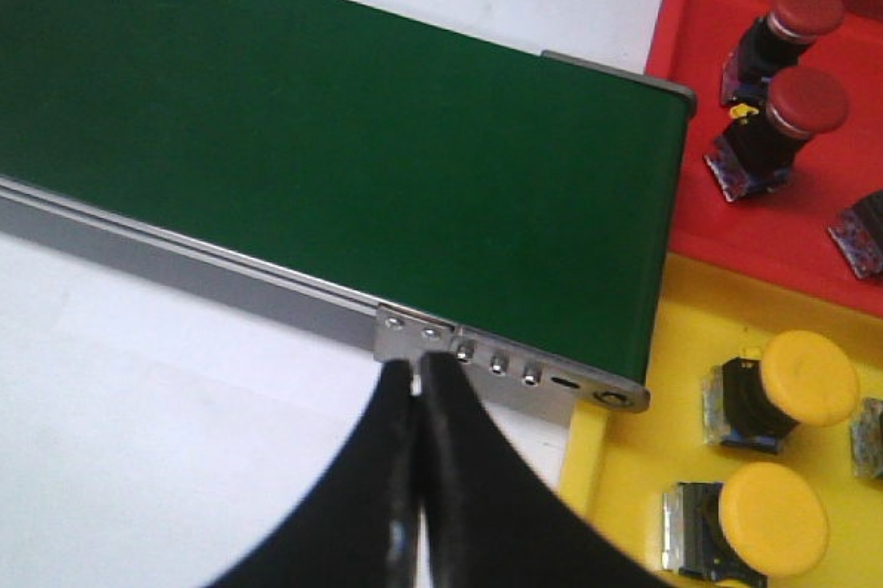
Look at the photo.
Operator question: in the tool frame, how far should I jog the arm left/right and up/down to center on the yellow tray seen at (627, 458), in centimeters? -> right: 9.5 / down: 15.4
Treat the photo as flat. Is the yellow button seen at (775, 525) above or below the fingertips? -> Below
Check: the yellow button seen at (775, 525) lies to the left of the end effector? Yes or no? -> No
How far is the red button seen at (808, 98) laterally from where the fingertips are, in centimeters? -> right: 18.2
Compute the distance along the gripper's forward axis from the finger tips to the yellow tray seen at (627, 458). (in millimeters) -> 182
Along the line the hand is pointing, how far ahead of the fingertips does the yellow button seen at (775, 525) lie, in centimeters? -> 10.6
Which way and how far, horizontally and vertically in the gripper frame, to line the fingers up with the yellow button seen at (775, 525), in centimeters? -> right: 12.3 / down: 12.1
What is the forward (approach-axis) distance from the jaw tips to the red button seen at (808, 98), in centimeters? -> 24.8
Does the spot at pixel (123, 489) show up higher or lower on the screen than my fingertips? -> Lower
